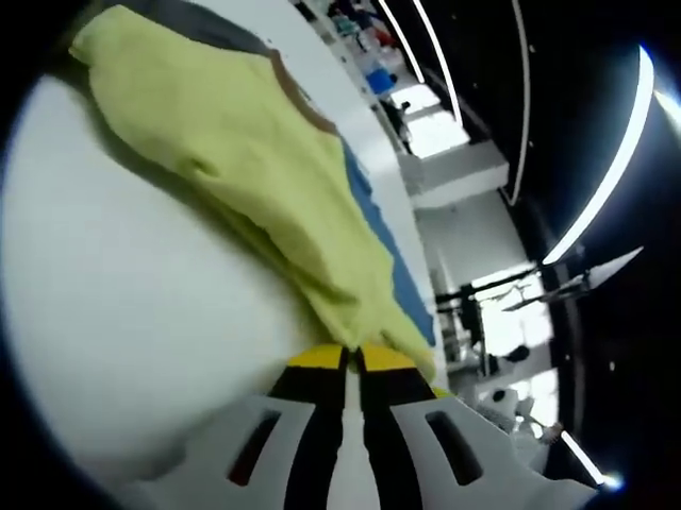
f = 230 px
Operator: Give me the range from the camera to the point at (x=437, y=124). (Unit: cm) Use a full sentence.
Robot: From the viewpoint of this photo, the point at (x=437, y=124) is 457.0 cm away.
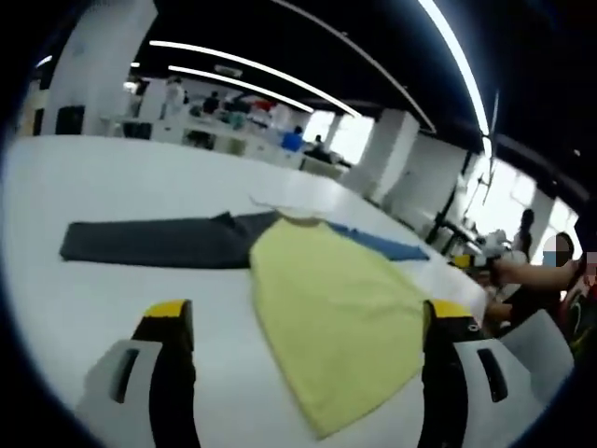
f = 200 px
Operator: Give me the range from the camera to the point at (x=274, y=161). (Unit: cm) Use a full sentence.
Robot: From the viewpoint of this photo, the point at (x=274, y=161) is 238.5 cm away.
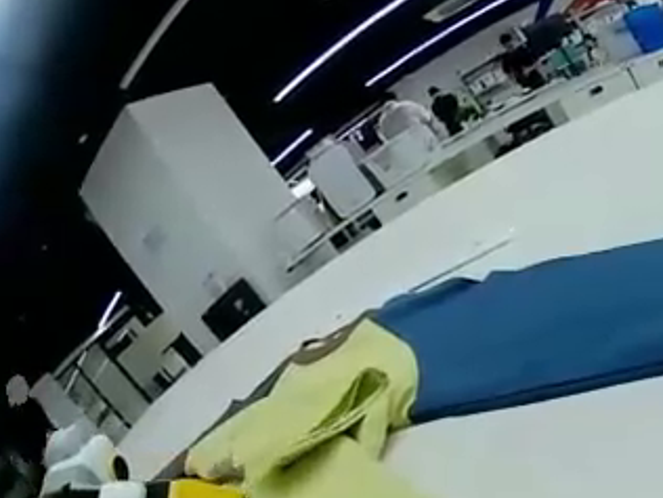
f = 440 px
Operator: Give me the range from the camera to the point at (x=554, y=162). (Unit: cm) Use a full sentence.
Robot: From the viewpoint of this photo, the point at (x=554, y=162) is 56.3 cm away.
